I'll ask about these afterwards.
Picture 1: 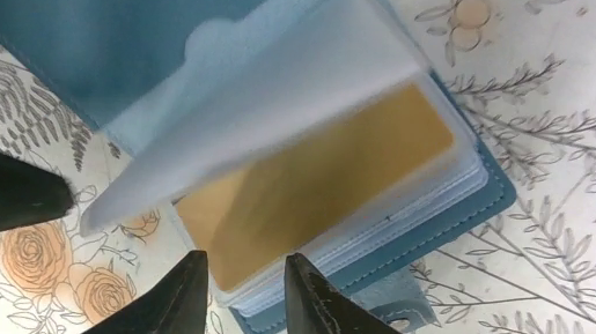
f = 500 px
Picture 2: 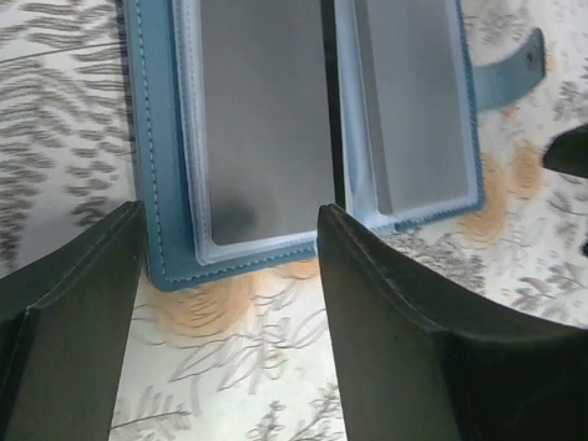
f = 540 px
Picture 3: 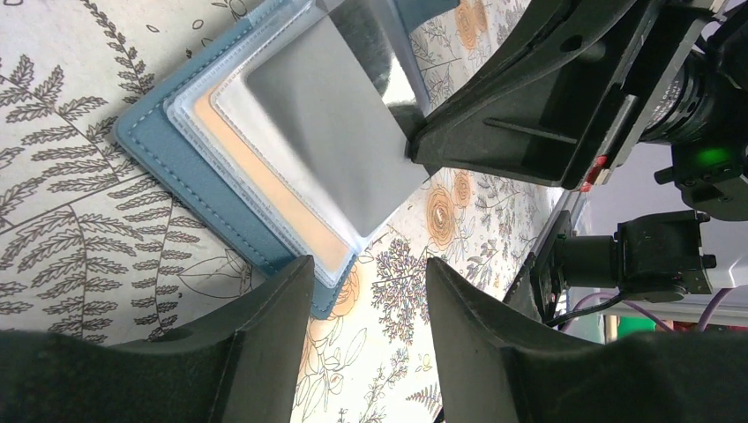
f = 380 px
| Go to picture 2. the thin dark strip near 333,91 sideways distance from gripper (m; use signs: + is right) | +0.034 |
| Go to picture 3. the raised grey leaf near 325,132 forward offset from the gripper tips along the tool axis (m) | 0.035 |
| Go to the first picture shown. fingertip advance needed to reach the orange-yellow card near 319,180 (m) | 0.016 |
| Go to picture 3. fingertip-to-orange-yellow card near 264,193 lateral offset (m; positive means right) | -0.036 |
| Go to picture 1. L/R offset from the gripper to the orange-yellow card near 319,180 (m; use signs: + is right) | +0.022 |
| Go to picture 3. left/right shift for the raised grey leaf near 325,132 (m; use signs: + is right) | -0.017 |
